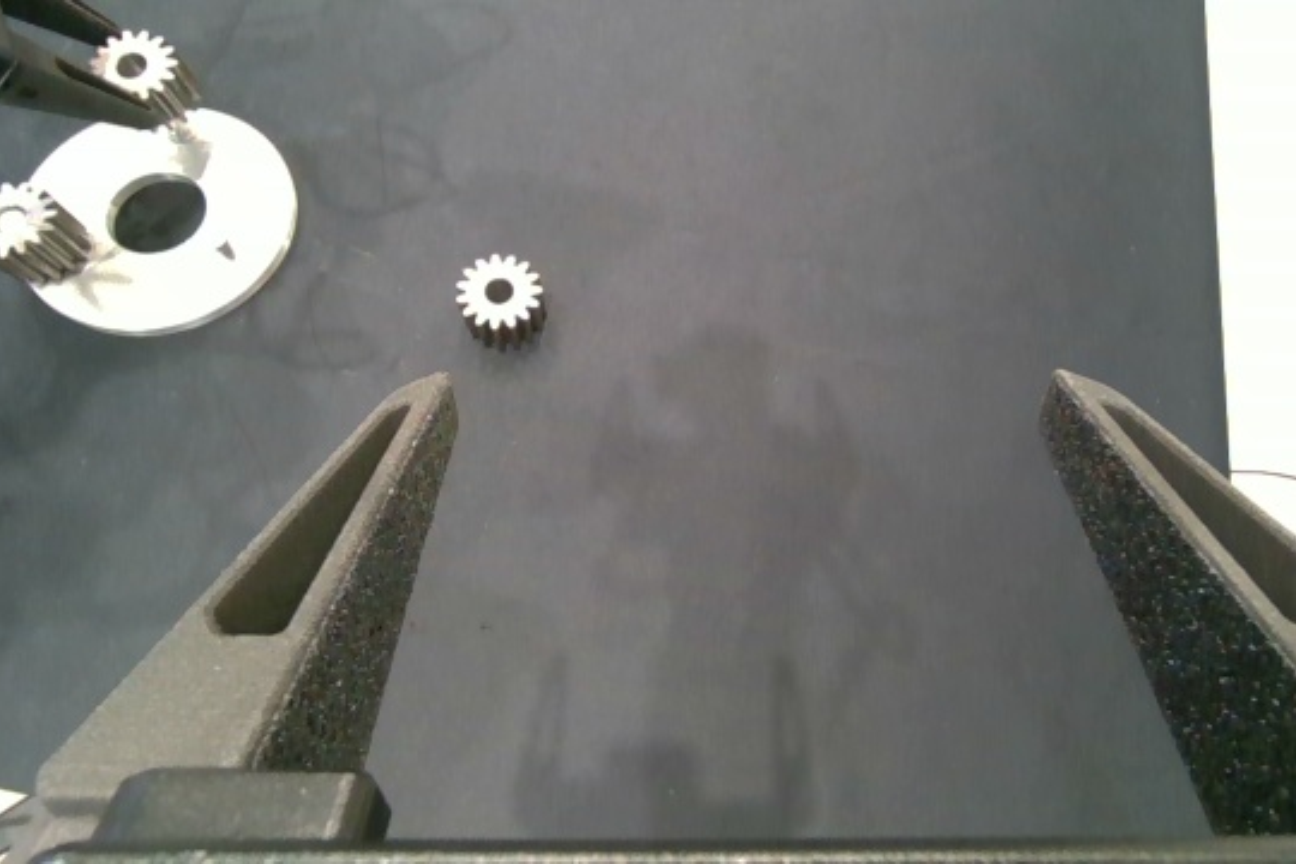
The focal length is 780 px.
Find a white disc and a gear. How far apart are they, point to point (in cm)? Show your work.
White disc: at (142, 291), depth ≈ 39.4 cm
Gear: at (500, 286), depth ≈ 39.6 cm
Offset across the image ≈ 18.2 cm
Depth offset = 39.6 − 39.4 = 0.2 cm
Straight-line distance = √(offset across the image² + depth offset²) = √(18.2² + 0.2²) = 18.2 cm
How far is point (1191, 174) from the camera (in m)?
0.471
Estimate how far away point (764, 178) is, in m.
0.451
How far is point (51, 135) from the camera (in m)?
0.430
